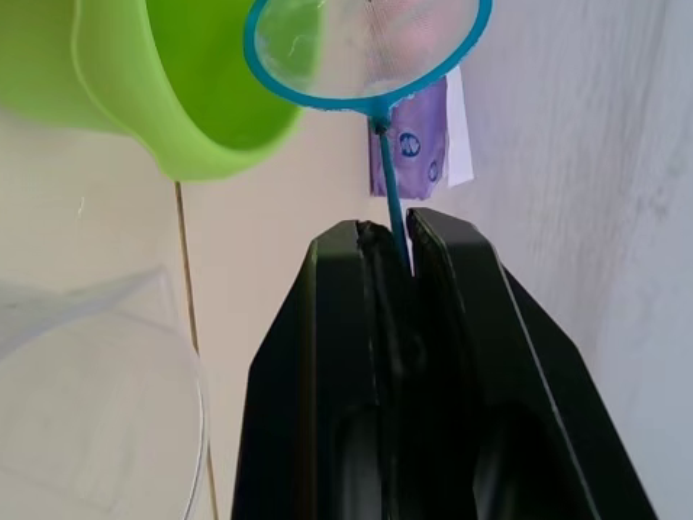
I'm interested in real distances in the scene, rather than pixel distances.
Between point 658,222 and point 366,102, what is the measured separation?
1.896ft

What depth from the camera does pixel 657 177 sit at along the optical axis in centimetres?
61.5

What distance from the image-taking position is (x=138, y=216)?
0.244 m

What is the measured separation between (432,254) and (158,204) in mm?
206

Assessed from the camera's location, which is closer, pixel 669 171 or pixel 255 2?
pixel 255 2

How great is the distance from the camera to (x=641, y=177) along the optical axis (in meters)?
0.621

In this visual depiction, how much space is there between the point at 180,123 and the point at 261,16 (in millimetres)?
42

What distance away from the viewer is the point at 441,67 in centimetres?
16.1

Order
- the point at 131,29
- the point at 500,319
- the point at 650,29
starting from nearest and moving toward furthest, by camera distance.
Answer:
the point at 500,319, the point at 131,29, the point at 650,29

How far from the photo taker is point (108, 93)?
0.137 metres

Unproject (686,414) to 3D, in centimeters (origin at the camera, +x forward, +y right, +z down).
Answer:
(69.0, 41.0, 18.7)

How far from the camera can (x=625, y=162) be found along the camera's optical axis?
621 mm

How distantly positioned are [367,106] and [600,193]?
0.555 metres

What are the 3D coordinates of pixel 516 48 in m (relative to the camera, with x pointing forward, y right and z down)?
(0.616, 0.187, -0.233)

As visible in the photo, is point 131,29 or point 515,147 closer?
point 131,29

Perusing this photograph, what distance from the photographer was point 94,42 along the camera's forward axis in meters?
0.129

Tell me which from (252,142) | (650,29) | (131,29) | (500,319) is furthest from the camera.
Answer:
(650,29)

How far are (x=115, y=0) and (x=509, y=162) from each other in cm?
59.3

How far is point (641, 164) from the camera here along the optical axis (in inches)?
24.26

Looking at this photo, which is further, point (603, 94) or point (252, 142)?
point (603, 94)

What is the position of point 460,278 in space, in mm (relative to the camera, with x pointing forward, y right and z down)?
(68, 13, 2)

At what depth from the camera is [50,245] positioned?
205 millimetres

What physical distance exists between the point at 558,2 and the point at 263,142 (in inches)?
20.85
